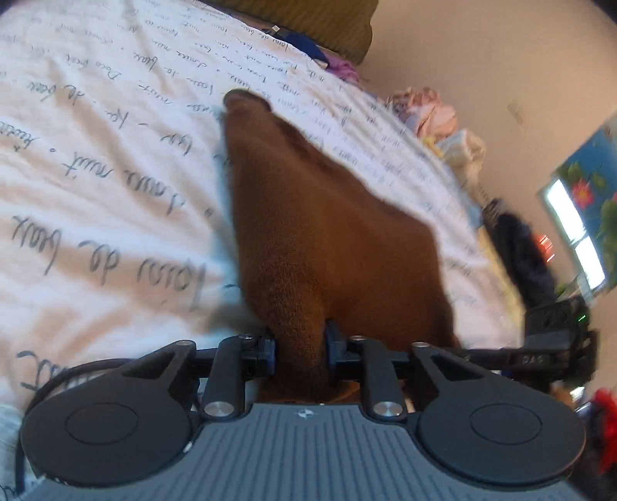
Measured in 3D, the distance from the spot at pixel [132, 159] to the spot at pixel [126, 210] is 0.05 m.
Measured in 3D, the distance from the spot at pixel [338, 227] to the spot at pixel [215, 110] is 0.18 m.
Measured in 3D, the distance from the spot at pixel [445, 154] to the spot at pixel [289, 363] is 1.00 m.
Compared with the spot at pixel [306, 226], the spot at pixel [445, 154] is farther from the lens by 0.72 m.
